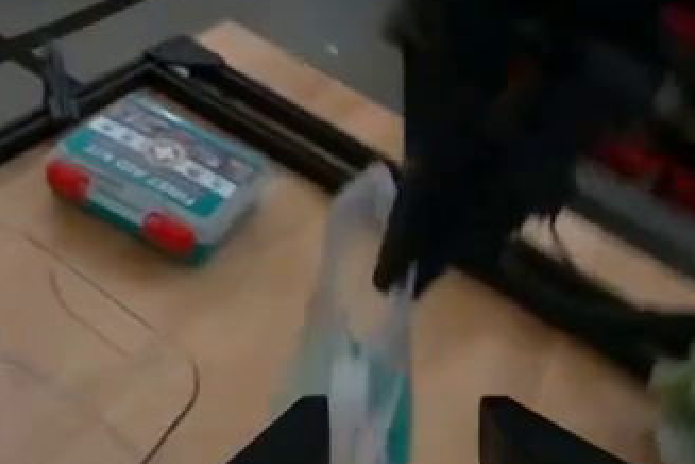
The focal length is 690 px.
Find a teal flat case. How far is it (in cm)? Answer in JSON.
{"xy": [160, 169], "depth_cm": 54.4}
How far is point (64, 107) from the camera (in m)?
0.592
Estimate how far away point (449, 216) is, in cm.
18.7
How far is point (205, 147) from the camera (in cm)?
57.9
